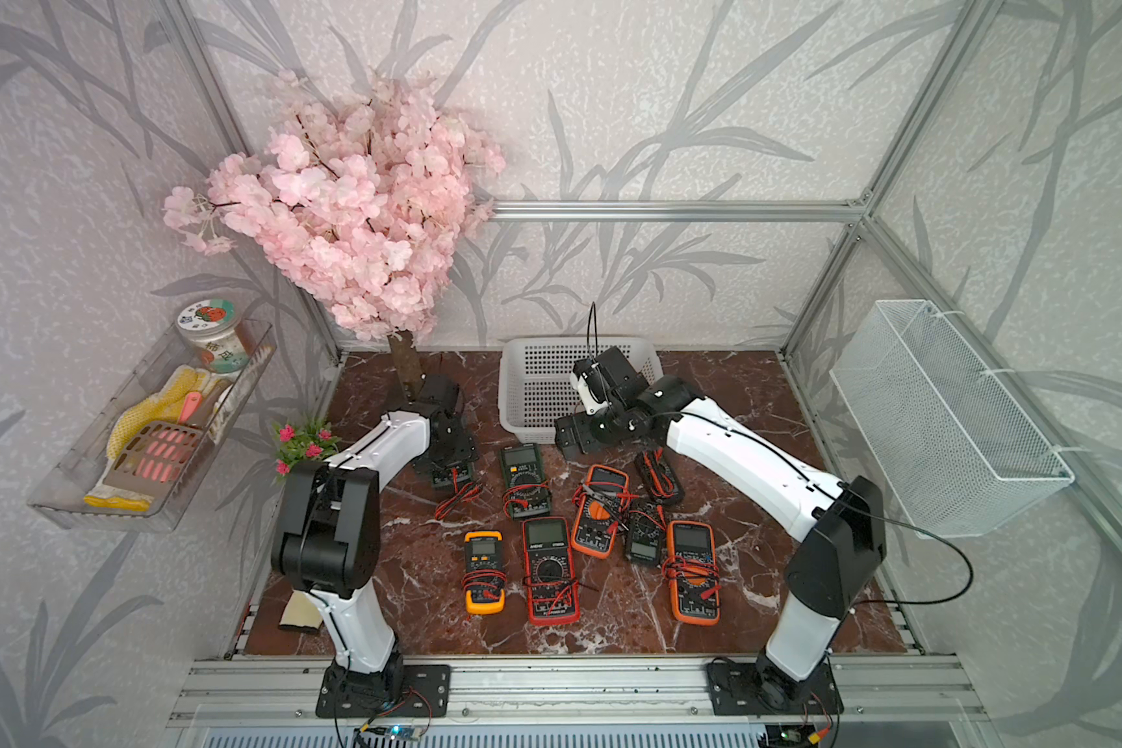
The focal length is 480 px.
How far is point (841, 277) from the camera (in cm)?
106.1
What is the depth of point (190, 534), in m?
0.777
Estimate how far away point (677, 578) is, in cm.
83.0
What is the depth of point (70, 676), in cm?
58.4
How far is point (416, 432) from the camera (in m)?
0.662
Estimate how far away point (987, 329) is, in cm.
73.6
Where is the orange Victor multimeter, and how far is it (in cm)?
(604, 491), 91.6 cm
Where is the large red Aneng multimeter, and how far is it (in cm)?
(553, 593), 80.8 cm
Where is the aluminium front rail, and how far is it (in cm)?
(870, 690), 76.8 cm
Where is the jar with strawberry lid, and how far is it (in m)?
(212, 326), 0.704 m
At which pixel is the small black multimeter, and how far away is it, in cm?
(646, 521), 88.8 cm
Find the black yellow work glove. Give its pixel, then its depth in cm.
(299, 611), 82.6 cm
